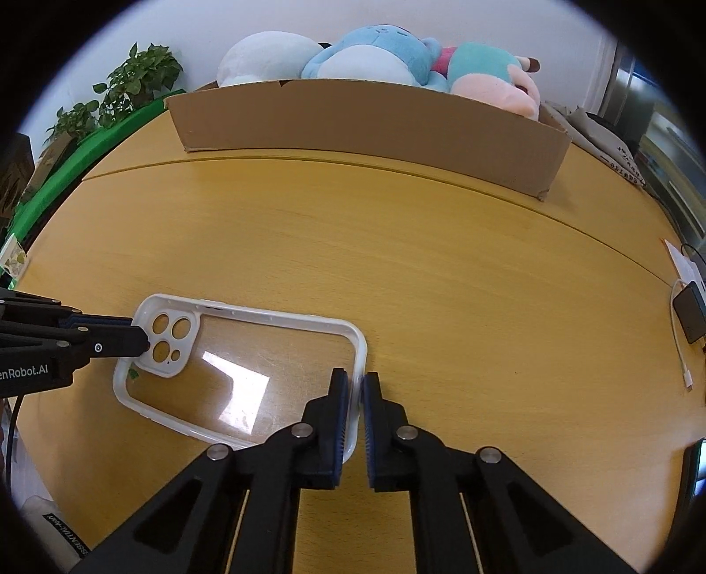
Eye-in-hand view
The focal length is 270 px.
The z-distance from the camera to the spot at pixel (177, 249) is 18.0 cm.
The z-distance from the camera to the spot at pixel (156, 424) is 11.2 cm.
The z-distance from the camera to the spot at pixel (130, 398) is 11.1 cm.
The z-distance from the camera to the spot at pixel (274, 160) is 24.3 cm.
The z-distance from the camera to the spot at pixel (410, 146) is 21.8 cm.
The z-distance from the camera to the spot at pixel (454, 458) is 6.8 cm.
